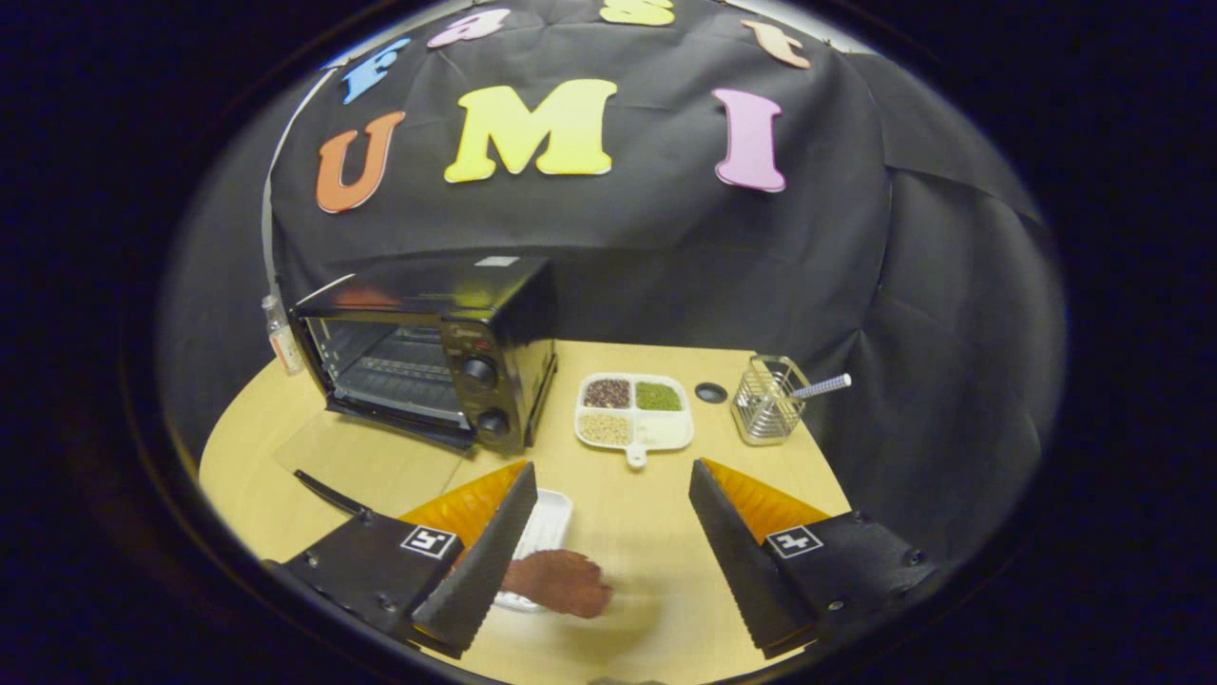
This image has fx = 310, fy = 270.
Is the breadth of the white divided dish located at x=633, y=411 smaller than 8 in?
Yes

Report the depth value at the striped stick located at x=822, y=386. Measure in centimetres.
32.0 cm

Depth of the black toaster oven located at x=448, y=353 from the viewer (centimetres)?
25.3 cm

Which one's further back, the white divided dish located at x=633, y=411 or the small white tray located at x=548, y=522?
The white divided dish

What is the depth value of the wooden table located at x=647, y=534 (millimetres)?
247 mm

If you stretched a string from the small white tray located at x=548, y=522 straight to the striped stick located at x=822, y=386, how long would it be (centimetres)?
36.2 cm

